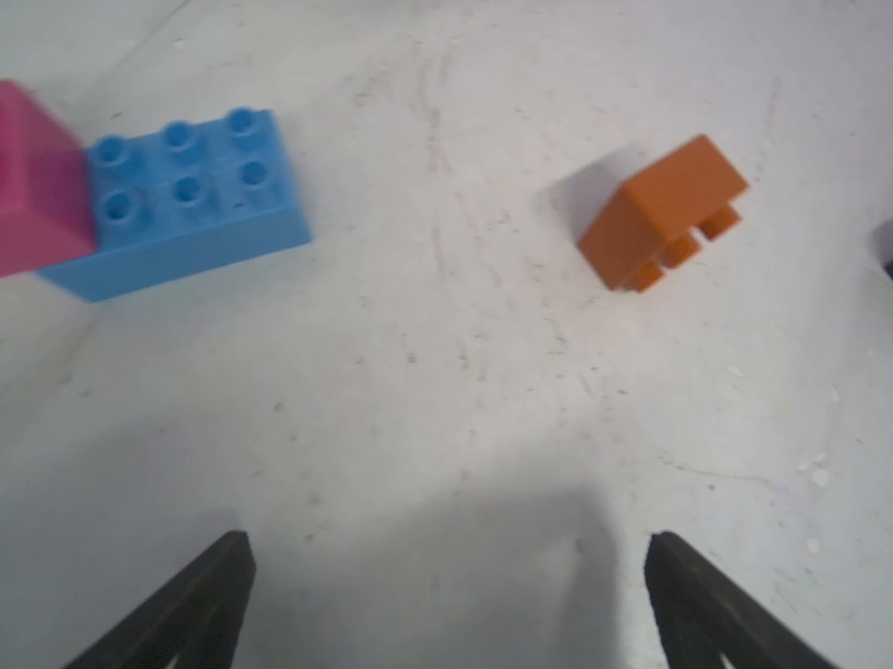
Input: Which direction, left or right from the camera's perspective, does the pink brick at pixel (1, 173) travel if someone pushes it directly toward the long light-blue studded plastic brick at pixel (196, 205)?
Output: right
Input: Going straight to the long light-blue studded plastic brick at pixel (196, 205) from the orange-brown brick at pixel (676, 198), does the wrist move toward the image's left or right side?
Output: left
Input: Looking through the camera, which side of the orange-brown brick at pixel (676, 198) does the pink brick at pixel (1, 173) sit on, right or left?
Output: left
